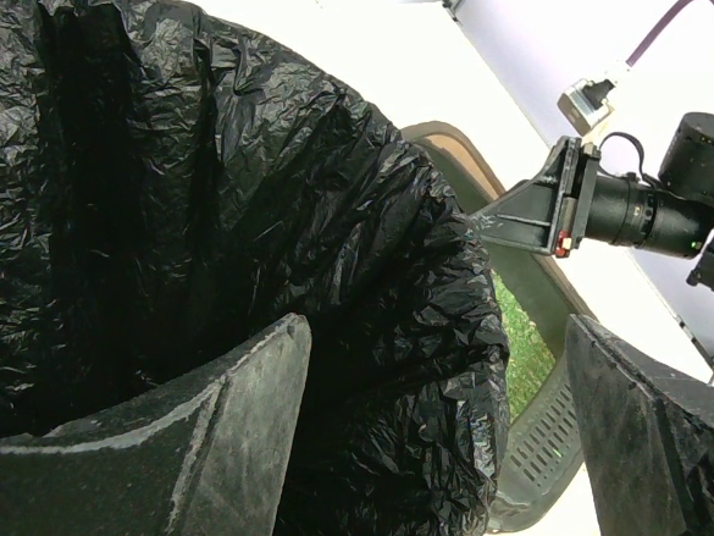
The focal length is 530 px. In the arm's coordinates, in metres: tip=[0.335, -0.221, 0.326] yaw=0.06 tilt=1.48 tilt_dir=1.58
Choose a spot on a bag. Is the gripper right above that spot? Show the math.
Bag: pixel (277, 211)
Spot straight below the gripper: (335, 415)
Offset right in the image ≈ -0.040 m
Offset up in the image ≈ 0.082 m
Image right, in the arm's axes = (cos(yaw), sin(yaw)) = (cos(0.06), sin(0.06)) = (0.998, 0.060)
Image up, in the arm's axes = (-sin(yaw), cos(yaw)) = (-0.060, 0.998)
Move = offset right × image right + offset up × image up = -0.040 × (0.998, 0.060) + 0.082 × (-0.060, 0.998) = (-0.045, 0.079) m
Goal = tip + move = (0.335, -0.221) + (-0.045, 0.079) = (0.290, -0.142) m
Length of the move = √((-0.045)² + 0.079²) = 0.091 m
Lined up (within 0.02 m)? 0.091 ≥ 0.02, so no
